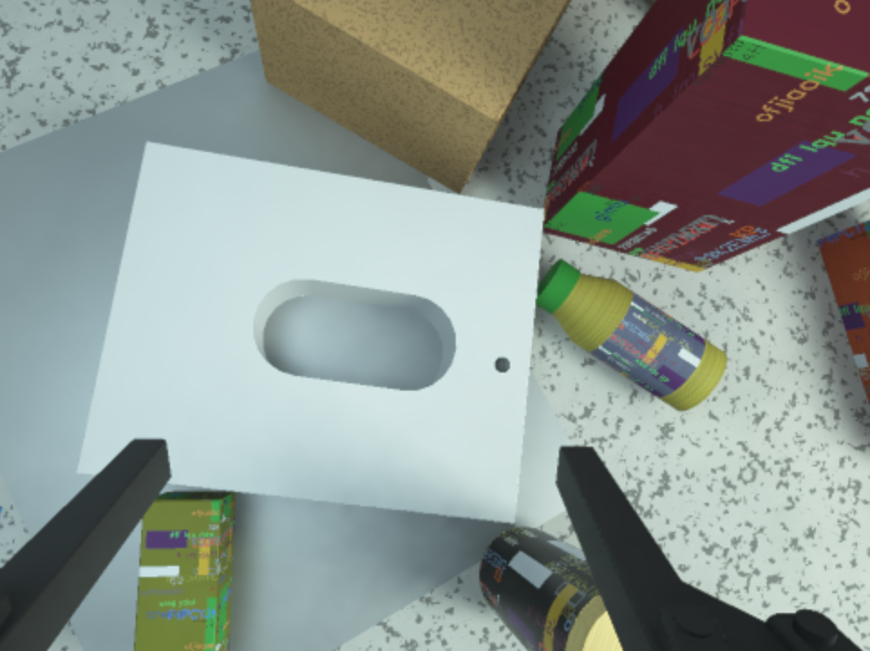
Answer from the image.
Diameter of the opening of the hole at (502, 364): 9 mm
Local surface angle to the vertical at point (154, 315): 90°
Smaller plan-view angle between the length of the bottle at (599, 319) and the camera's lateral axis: 32°
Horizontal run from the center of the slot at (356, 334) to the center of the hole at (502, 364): 79 mm
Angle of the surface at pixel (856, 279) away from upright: 0°
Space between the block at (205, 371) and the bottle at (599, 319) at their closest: 5 mm
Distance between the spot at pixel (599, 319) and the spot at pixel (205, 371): 211 mm
